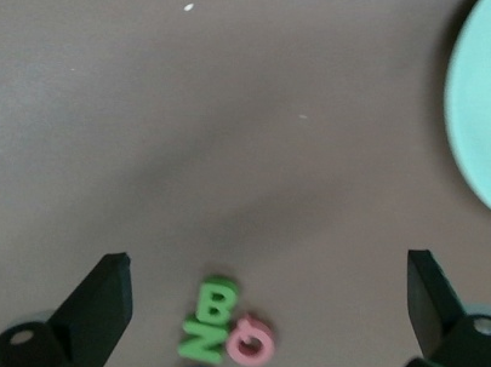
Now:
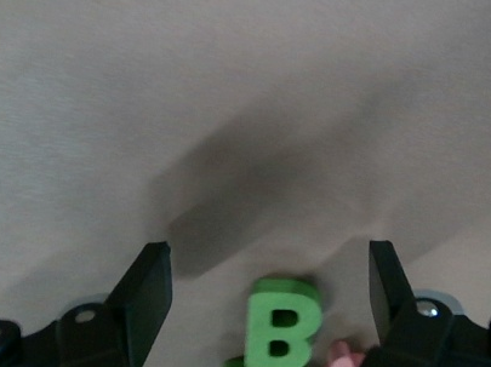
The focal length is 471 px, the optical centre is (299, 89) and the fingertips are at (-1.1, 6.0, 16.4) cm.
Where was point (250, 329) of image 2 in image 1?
[200, 301]
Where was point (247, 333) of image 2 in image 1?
[199, 303]
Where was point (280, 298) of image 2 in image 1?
[217, 287]
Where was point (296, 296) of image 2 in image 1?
[224, 287]
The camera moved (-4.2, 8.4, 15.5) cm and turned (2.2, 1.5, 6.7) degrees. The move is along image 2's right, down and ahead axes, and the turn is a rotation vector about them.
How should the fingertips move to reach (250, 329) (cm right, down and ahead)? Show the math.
Match in image 1: (200, 301)
Lens distortion: small
With the camera's turn undone = (200, 301) rotated by (-2.2, -1.5, -6.7) degrees = (212, 335)
Shift in x = 212 - 250 = -38 px
Pixels from centre = 212 - 299 = -87 px
Depth = (focal length · move right - pixels from centre · move ahead) / shift = (471 · (-4.2) - (-87) · 15.5) / (-38) = (-1978.2 - (-1348.5)) / (-38) = -629.7 / (-38) = 16.6 cm
Right of the camera = (x - centre x) · depth / focal length = (250 - 299) · 16.6 / 471 = -1.7 cm
Down from the camera = (y - centre y) · depth / focal length = (329 - 89) · 16.6 / 471 = 8.5 cm
Offset = (right, down, depth) - fingertips = (-1.7, 8.5, 16.6) - (-1.1, 6.0, 16.4) = (-0.6, 2.5, 0.2) cm
If I closed now, would that point be between the fingertips? no
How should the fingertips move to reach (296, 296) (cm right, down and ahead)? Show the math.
Match in image 1: (224, 287)
Lens distortion: small
With the camera's turn undone = (224, 287) rotated by (-2.2, -1.5, -6.7) degrees = (235, 318)
Shift in x = 235 - 296 = -61 px
Pixels from centre = 235 - 299 = -64 px
Depth = (focal length · move right - pixels from centre · move ahead) / shift = (471 · (-4.2) - (-64) · 15.5) / (-61) = (-1978.2 - (-992)) / (-61) = -986.2 / (-61) = 16.2 cm
Right of the camera = (x - centre x) · depth / focal length = (296 - 299) · 16.2 / 471 = -0.1 cm
Down from the camera = (y - centre y) · depth / focal length = (296 - 89) · 16.2 / 471 = 7.1 cm
Offset = (right, down, depth) - fingertips = (-0.1, 7.1, 16.2) - (-1.1, 6.0, 16.4) = (1.0, 1.1, -0.2) cm
If I closed now, would that point be between the fingertips? maybe
